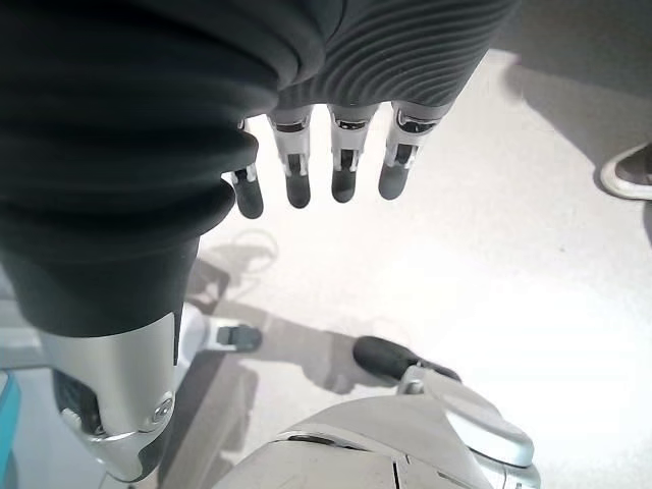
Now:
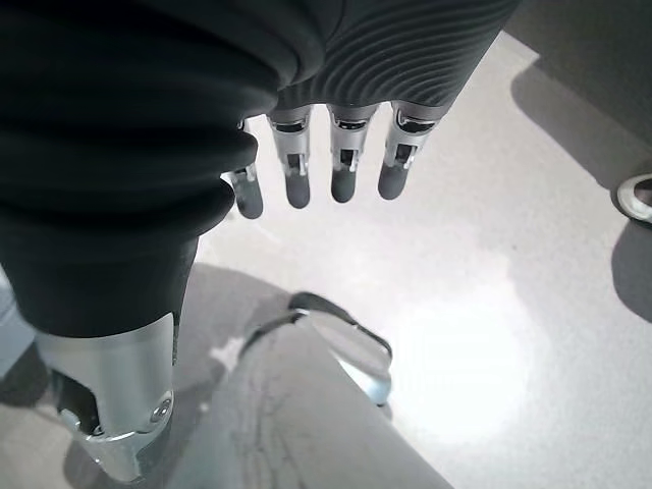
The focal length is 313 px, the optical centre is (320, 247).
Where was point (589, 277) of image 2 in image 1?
out of view
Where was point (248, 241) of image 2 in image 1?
[303, 300]
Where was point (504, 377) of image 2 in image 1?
[588, 384]
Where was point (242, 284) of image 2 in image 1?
[307, 339]
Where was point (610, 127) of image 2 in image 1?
[629, 105]
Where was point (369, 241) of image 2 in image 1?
[412, 276]
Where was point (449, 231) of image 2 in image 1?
[488, 249]
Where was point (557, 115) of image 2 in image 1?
[568, 109]
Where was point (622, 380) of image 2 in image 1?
out of view
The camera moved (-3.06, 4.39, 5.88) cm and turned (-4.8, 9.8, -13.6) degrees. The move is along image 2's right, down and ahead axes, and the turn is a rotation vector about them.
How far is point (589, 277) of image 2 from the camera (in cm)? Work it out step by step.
Match in image 1: out of view, so can't triangulate
Depth by eye ≈ 56.2 cm
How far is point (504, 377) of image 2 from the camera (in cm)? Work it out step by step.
Match in image 1: (588, 384)
Lens distortion: small
With the camera's turn undone = (588, 384) rotated by (4.8, -9.8, 13.6) degrees = (470, 386)
Disparity in x = 470 - 504 = -34 px
Pixels from centre = 470 - 320 = 150 px
Depth = (focal length · move right - pixels from centre · move ahead) / disparity = (313 · (-3.06) - 150 · 5.88) / (-34) = (-957.78 - 882) / (-34) = -1839.78 / (-34) = 54.1 cm
